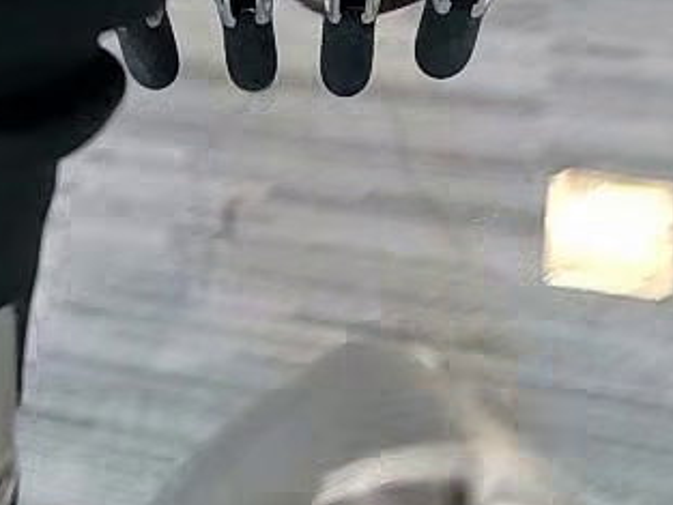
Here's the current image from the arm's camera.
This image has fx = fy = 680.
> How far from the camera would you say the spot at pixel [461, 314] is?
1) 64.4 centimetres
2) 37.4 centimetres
1
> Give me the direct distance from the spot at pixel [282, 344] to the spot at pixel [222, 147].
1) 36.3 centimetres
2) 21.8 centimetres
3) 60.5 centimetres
2
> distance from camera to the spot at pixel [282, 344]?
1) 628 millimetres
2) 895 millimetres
1
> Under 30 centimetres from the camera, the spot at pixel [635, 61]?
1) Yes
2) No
2
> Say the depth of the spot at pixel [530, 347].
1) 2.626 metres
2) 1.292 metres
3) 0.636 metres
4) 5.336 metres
3
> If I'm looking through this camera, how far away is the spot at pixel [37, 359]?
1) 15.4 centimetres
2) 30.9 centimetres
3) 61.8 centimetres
3
